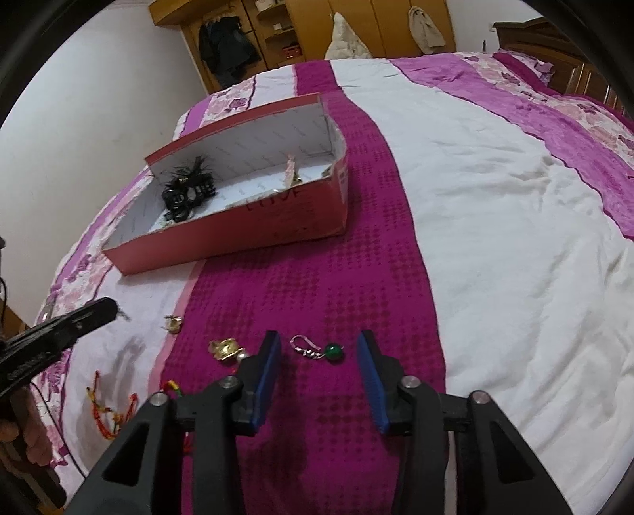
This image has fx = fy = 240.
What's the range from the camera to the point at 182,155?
27 cm
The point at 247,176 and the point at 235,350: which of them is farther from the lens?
the point at 247,176
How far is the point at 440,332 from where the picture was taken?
11 cm
